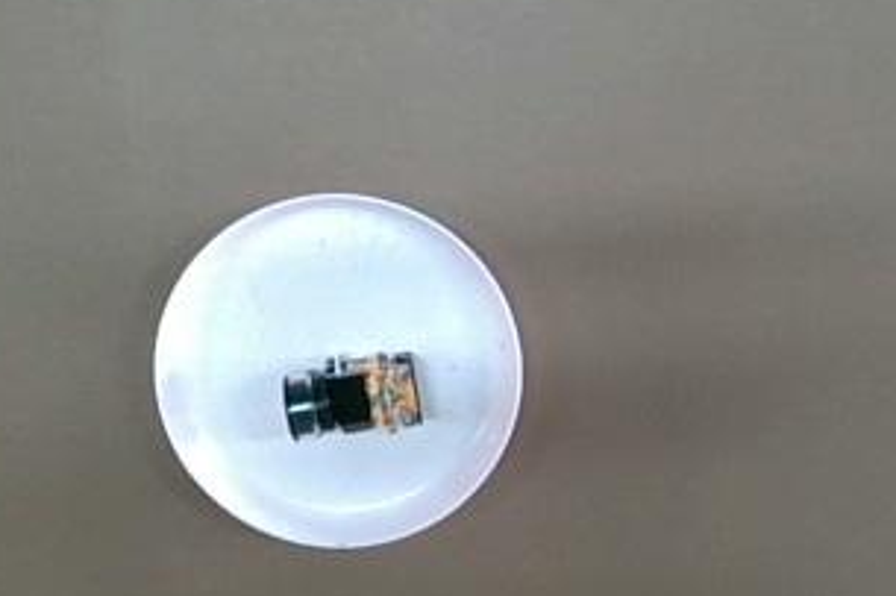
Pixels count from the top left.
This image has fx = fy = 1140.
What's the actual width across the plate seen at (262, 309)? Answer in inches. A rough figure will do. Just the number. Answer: 7
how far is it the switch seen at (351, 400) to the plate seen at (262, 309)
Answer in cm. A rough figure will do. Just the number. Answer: 7
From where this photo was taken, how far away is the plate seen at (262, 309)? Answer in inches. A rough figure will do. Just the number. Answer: 23
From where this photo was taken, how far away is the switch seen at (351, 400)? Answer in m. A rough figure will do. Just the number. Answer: 0.56
